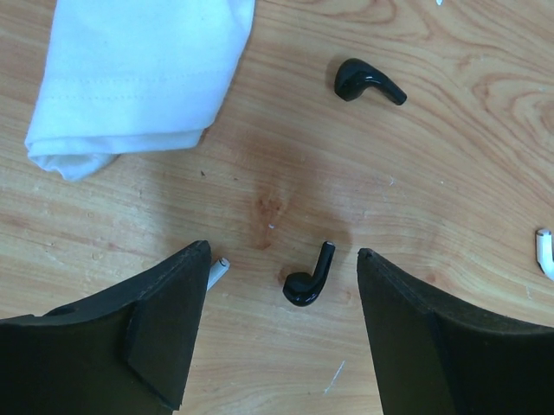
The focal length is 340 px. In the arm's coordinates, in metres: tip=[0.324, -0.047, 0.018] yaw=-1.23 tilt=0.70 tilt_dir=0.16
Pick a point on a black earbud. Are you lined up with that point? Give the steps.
Black earbud: pixel (303, 289)
Where the gripper would land if lowered vertically: (278, 247)
Offset right in the image ≈ 0.010 m
Offset up in the image ≈ -0.016 m
Image right, in the arm's axes = (cos(yaw), sin(yaw)) = (cos(-1.23), sin(-1.23)) = (0.334, -0.942)
Image up, in the arm's axes = (-sin(yaw), cos(yaw)) = (0.942, 0.334)
Move = offset right · image right + offset up · image up = 0.010 · (0.334, -0.942) + (-0.016) · (0.942, 0.334) = (-0.012, -0.015) m
Target = tip + move = (0.324, -0.047) + (-0.012, -0.015) = (0.312, -0.062) m
Distance to move = √((-0.012)² + (-0.015)²) = 0.019 m
Lined up (within 0.02 m)? 0.019 < 0.02, so yes
